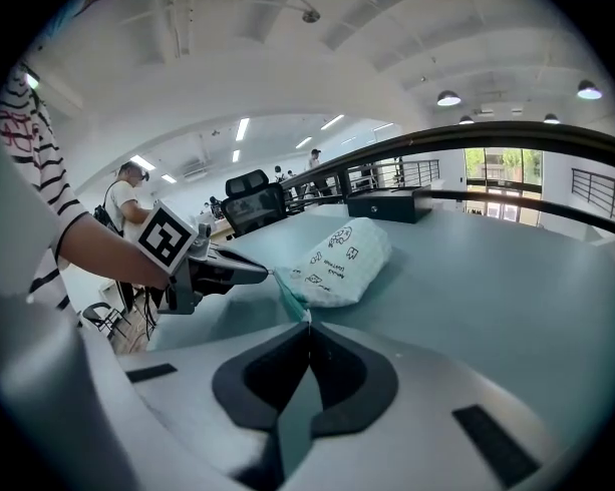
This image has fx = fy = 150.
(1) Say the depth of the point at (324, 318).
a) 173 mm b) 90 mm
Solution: a
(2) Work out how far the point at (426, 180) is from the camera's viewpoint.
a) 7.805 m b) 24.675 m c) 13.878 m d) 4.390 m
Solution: d
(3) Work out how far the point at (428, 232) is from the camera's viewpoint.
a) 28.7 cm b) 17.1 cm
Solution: a
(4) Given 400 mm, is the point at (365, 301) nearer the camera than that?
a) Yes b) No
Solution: a
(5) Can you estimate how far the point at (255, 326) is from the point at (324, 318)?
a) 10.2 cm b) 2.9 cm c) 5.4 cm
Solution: a
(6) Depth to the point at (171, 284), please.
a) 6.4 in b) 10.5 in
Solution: a
